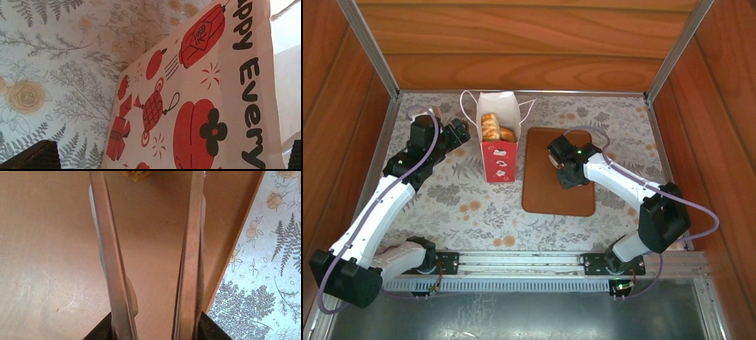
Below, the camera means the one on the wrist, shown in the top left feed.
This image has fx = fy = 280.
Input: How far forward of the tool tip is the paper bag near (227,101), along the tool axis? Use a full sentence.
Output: Measured along the approach axis, the fingertips are short of the paper bag near (227,101) by 79 millimetres.
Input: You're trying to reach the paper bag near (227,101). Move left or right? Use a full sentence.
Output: Measured against the claw, the paper bag near (227,101) lies right.
